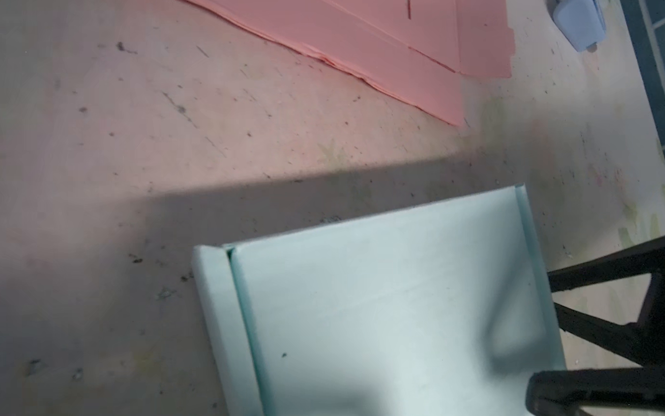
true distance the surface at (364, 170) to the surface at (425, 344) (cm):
9.0
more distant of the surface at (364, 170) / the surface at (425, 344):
surface at (364, 170)
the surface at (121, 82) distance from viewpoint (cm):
12.6
